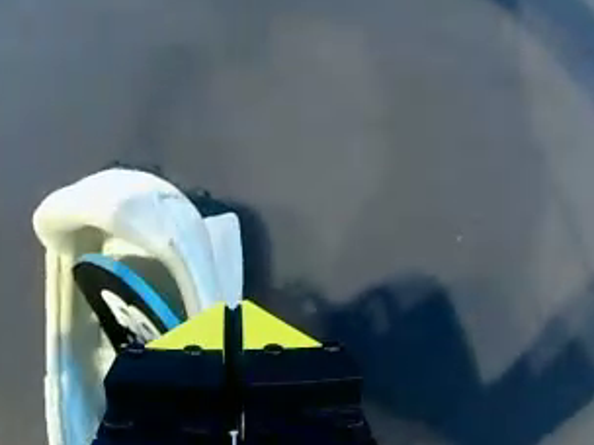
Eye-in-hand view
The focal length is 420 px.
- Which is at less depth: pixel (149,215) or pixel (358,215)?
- Pixel (149,215).
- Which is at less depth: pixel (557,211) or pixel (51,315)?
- Pixel (51,315).
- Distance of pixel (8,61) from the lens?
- 24.1 centimeters.
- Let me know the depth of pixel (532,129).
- 27.2 centimeters.
